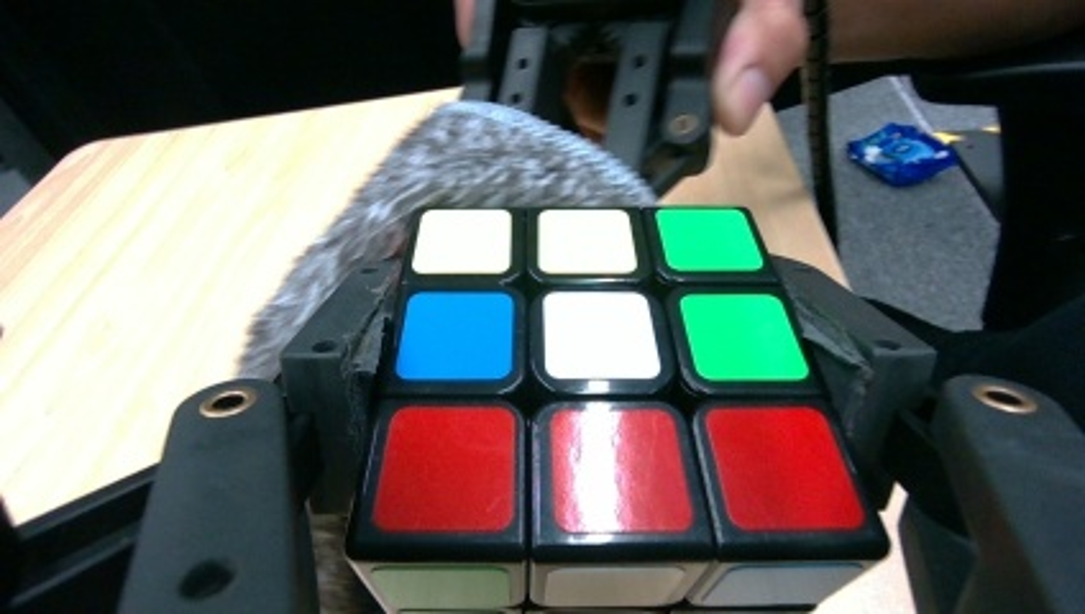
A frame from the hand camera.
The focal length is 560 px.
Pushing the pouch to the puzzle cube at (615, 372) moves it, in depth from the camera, closer
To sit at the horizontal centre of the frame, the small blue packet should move left.
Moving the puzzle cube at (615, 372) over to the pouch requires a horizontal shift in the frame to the left.
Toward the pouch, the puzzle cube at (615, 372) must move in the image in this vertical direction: up.
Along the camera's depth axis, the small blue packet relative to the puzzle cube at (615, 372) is farther.
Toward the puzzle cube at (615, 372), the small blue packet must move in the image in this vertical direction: down.
